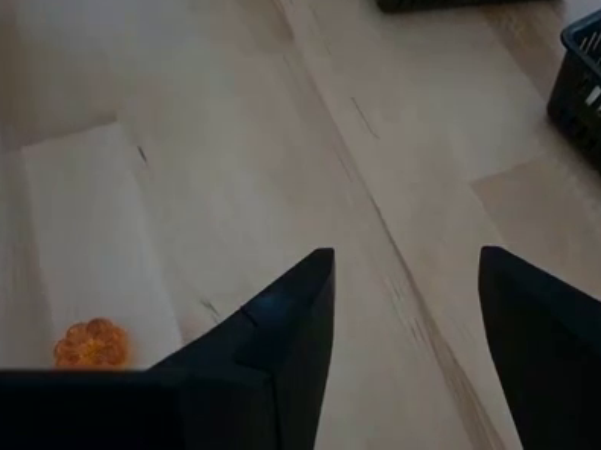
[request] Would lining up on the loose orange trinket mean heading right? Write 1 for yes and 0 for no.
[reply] 0
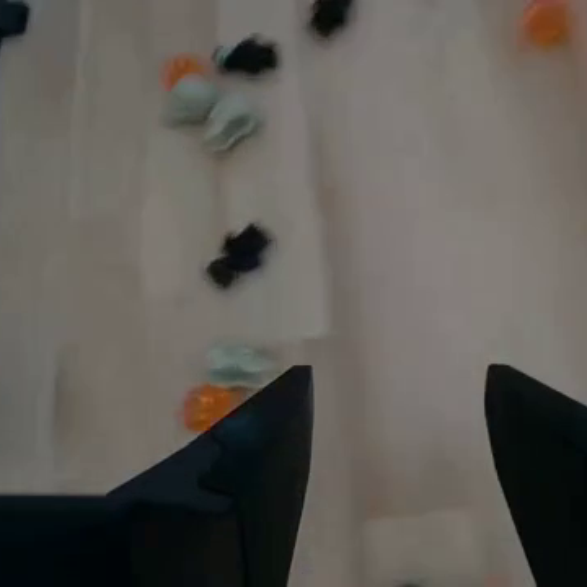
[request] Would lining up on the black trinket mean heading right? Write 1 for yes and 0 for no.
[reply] 0
